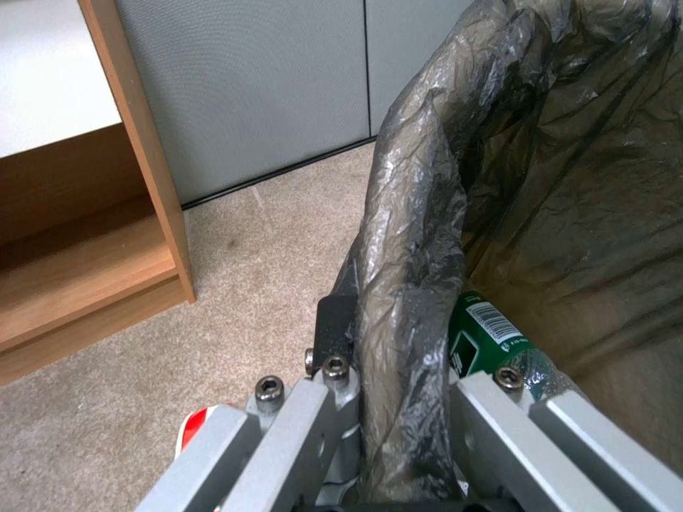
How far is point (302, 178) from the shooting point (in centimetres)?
89.4

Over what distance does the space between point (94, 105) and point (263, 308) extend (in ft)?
1.07

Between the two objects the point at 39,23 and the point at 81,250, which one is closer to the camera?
the point at 39,23

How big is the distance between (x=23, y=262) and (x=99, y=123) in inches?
15.09

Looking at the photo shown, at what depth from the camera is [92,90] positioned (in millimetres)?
448

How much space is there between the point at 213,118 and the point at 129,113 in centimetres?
33.5

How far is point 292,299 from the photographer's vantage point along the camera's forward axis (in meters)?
0.61

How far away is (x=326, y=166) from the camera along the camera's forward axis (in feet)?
3.03

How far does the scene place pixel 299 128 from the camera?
2.918 feet

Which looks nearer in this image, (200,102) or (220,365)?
(220,365)

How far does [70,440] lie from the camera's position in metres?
0.48

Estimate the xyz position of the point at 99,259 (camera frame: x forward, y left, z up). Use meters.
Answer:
(0.658, 0.460, 0.001)

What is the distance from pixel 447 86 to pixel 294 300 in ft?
1.65

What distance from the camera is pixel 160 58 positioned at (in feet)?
2.33

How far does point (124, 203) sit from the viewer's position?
2.576 ft

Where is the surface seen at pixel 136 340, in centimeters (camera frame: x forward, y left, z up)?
(59.5, 35.0, -10.4)

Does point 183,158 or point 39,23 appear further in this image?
point 183,158

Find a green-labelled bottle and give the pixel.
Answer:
[490,333]
